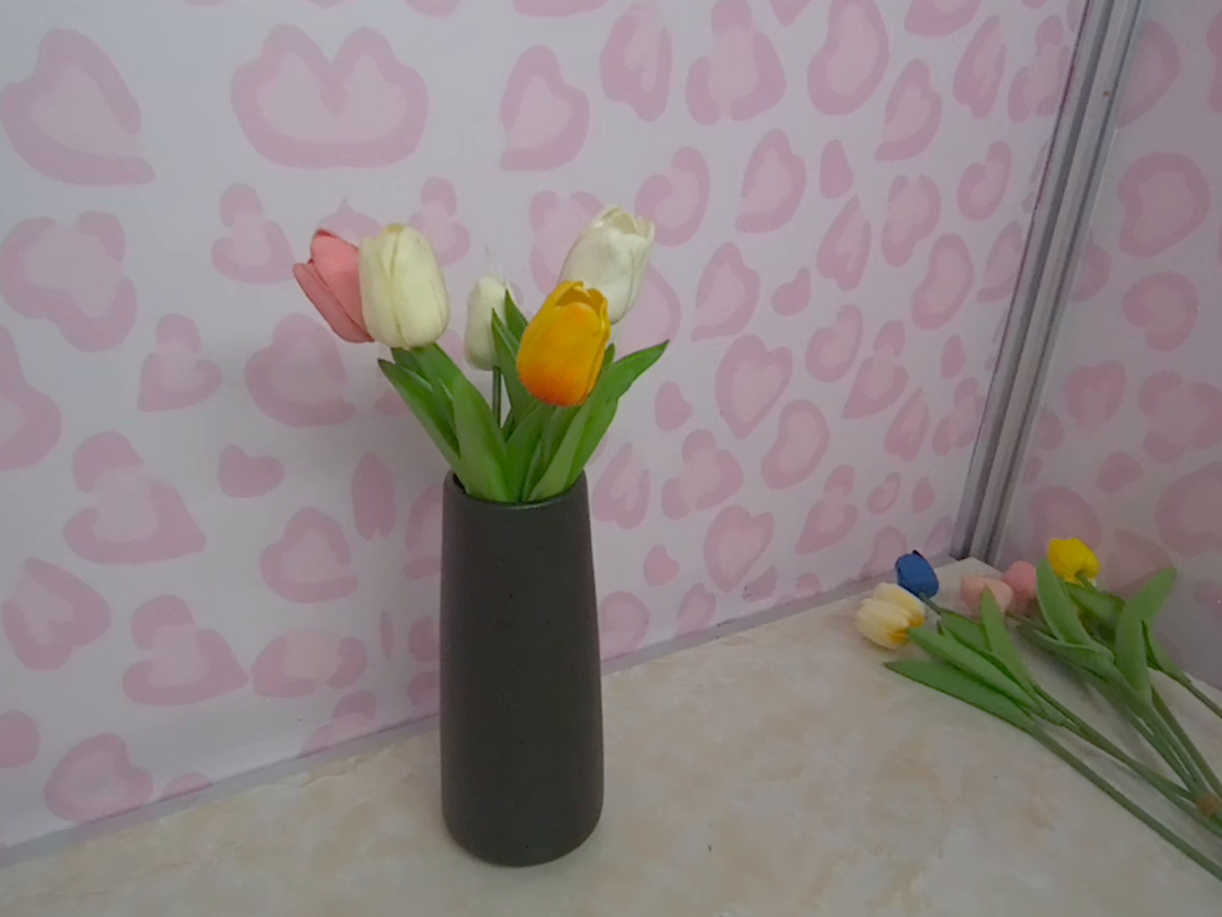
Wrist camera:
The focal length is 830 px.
Q: Suppose a robot drags the cream tulip at pixel (x=407, y=308) a little to the left. Relative to the image, is that toward the centre or away from the centre?
[1] toward the centre [2] away from the centre
A: 2
Q: If this picture were rotated 90 degrees clockwise, which of the black vase at pixel (x=523, y=630) or the orange tulip at pixel (x=564, y=346) would be further left?
[1] the orange tulip [2] the black vase
A: 2
Q: With a gradient filter shading the lower part of the frame, which of the orange tulip at pixel (x=564, y=346) or the black vase at pixel (x=523, y=630) receives heavier shading?
[1] the black vase [2] the orange tulip
A: 1
